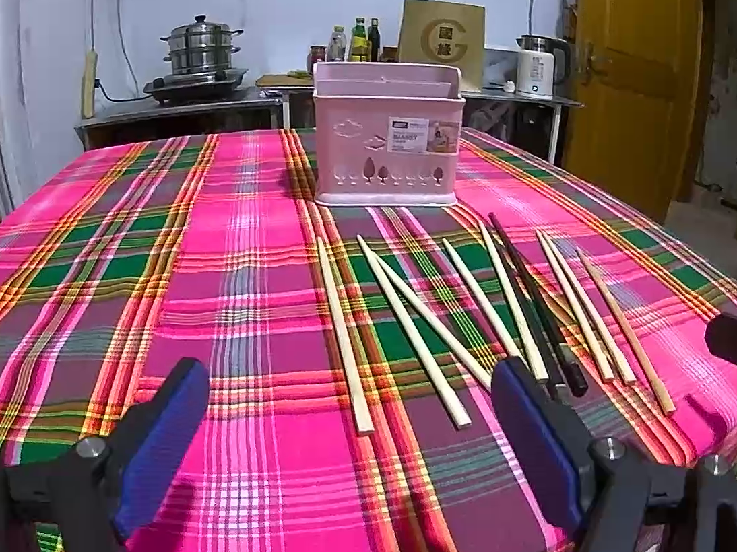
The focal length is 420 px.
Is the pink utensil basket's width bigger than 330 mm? nope
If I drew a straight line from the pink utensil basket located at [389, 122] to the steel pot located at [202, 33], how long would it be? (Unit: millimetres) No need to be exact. 1200 mm
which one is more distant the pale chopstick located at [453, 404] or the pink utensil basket the pink utensil basket
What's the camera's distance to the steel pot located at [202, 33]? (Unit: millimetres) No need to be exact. 1239 mm
